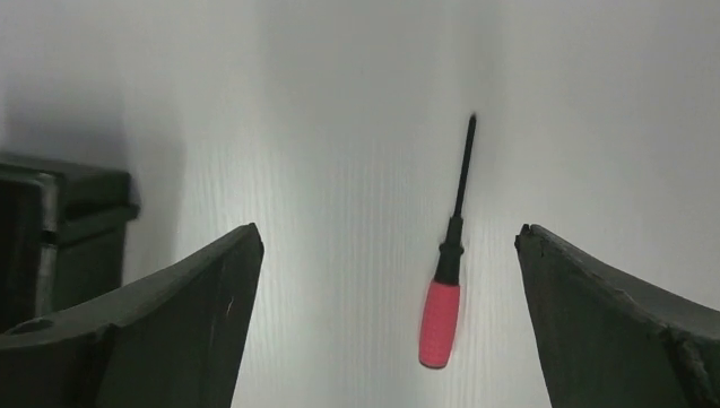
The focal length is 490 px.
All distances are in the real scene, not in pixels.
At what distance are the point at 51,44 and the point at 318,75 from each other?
0.189 meters

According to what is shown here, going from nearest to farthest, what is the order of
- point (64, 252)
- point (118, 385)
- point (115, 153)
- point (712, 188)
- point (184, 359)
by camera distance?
point (118, 385) → point (184, 359) → point (64, 252) → point (712, 188) → point (115, 153)

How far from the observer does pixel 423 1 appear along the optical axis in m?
0.314

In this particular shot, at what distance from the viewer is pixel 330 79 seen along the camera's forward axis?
0.329m

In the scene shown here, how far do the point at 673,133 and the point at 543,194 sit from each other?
94 millimetres

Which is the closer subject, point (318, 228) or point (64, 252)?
point (64, 252)

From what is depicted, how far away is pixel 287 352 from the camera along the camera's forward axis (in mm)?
355

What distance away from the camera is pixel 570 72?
0.309 metres

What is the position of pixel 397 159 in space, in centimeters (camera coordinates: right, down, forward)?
(2.6, -3.0, 33.0)

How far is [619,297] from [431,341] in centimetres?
25.0

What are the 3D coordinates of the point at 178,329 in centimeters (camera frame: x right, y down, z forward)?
(-3.4, 2.4, 9.7)

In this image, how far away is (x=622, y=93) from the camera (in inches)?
12.08

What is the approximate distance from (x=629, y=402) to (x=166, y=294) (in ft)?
0.273

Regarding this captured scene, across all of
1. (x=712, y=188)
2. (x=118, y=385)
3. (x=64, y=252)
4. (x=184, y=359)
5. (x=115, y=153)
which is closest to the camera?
(x=118, y=385)

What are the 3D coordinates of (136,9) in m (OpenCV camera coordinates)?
(-0.153, -0.134, 0.338)

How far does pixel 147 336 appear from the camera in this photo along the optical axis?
0.280 feet

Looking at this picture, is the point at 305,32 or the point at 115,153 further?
the point at 115,153

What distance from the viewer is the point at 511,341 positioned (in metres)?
0.337

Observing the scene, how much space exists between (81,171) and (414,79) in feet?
0.726

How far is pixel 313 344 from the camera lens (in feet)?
1.156

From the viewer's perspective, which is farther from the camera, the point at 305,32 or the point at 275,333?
the point at 275,333

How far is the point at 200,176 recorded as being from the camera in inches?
13.70

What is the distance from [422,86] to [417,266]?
0.402 feet
